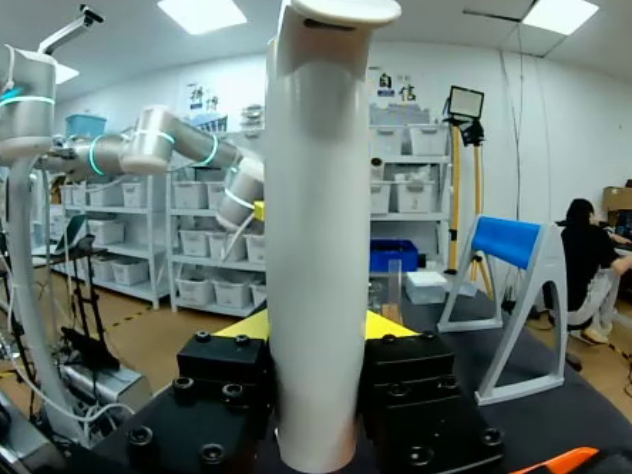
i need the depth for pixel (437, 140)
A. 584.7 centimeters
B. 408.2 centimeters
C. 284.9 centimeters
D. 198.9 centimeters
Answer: D. 198.9 centimeters
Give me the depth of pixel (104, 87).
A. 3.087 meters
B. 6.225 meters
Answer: A. 3.087 meters
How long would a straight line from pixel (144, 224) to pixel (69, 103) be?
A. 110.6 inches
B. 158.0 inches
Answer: A. 110.6 inches
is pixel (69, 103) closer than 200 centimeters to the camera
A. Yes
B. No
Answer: B. No
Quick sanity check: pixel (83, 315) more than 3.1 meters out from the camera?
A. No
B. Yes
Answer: A. No
